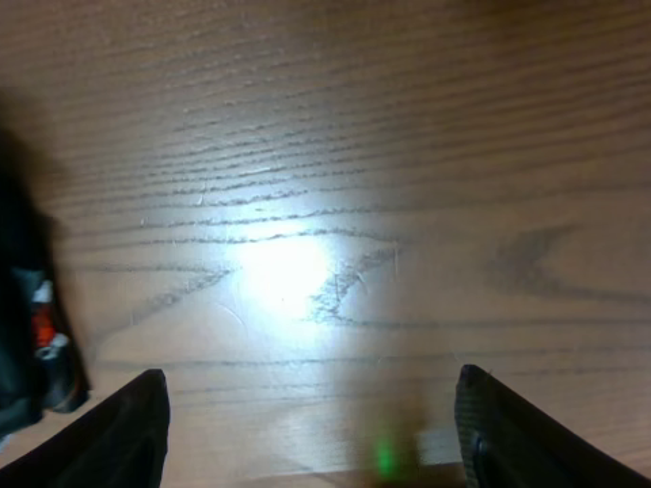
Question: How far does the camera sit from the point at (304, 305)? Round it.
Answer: 23 centimeters

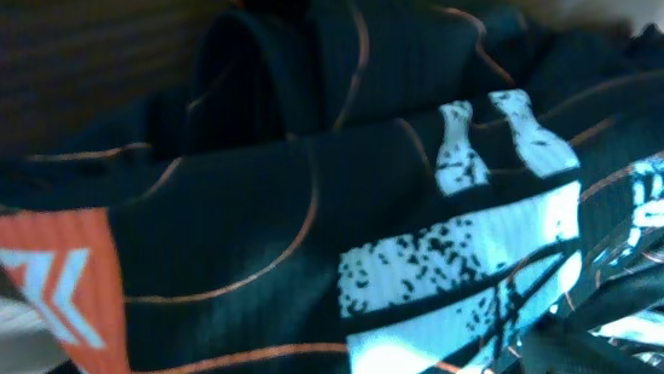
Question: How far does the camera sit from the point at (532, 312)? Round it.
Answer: 8 centimeters

